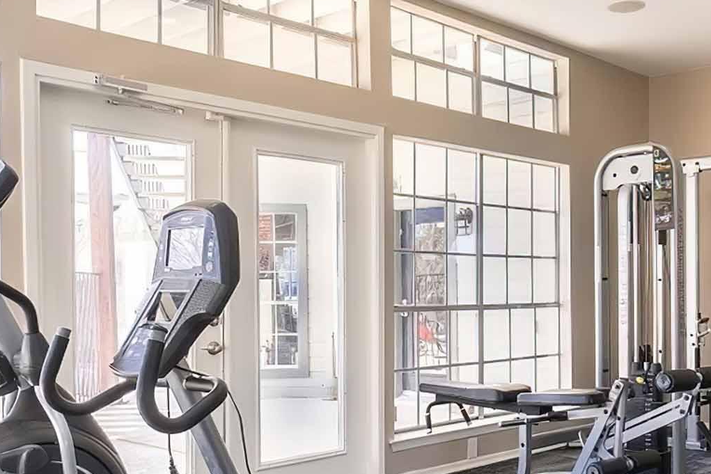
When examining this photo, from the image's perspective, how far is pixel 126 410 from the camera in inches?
168

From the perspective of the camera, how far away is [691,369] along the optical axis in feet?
16.5

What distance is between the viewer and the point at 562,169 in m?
6.24

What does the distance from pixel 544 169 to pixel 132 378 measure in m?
4.68

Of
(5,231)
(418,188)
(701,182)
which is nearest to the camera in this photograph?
(5,231)

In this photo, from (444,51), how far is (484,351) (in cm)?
194

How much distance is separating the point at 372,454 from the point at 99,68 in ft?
8.01

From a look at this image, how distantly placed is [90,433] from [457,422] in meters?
2.80

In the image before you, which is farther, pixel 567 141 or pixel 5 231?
pixel 567 141

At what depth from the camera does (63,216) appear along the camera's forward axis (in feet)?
12.8

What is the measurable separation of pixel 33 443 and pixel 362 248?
241 cm

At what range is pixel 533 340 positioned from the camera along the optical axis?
606 centimetres

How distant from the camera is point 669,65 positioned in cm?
663

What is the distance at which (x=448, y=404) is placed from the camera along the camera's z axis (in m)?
4.73

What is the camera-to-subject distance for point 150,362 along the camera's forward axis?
6.03 feet

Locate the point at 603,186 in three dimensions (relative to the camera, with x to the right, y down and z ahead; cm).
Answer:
(158, -32, 541)

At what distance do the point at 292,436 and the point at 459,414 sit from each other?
1.26m

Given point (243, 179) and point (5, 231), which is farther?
point (243, 179)

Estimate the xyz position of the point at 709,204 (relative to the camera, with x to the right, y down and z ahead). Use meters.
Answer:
(2.75, -0.26, 6.49)

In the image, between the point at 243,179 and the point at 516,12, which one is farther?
the point at 516,12

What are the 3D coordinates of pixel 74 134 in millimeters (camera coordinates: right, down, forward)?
(-1163, -419, 3974)

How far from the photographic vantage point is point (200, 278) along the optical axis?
1.97 metres

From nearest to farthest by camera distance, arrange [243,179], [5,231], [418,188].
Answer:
1. [5,231]
2. [243,179]
3. [418,188]
